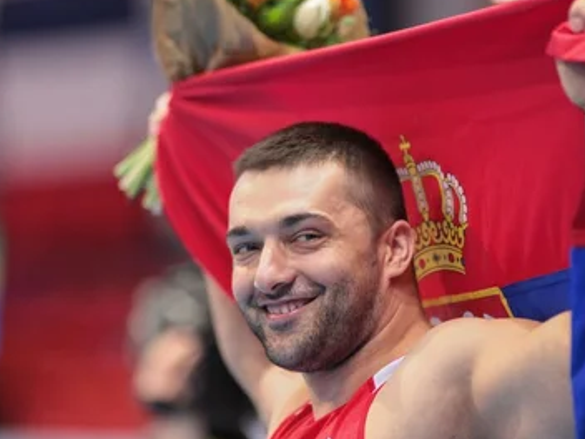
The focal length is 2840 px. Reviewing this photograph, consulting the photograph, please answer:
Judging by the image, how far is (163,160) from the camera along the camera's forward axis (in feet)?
20.7

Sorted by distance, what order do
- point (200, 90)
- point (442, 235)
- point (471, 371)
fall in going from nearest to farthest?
point (471, 371)
point (442, 235)
point (200, 90)

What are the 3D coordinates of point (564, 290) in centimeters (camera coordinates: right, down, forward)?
(43, 11, 451)

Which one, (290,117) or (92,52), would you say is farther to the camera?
(92,52)

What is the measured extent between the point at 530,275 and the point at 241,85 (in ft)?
4.26

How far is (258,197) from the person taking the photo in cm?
477

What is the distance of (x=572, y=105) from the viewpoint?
4.40 meters

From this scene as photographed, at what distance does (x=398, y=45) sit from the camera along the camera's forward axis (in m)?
4.89

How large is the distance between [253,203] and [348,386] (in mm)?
347

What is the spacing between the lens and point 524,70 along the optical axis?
4.52 meters

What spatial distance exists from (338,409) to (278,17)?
1288 mm

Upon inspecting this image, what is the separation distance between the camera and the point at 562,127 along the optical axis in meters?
4.43

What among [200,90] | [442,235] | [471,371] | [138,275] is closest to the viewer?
[471,371]

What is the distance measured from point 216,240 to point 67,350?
42.9ft

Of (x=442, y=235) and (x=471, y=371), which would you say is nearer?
(x=471, y=371)

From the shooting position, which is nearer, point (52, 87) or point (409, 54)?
point (409, 54)

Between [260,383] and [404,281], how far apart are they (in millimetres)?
1266

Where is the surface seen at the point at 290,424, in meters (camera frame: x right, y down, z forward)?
(0.00, 0.37, 5.17)

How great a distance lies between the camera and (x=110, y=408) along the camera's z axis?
1875 cm

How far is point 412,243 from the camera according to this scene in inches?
187

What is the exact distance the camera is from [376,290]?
470cm

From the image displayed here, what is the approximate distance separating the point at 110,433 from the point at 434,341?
1362cm

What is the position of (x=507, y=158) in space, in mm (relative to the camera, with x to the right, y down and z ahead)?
(351, -99, 4640)
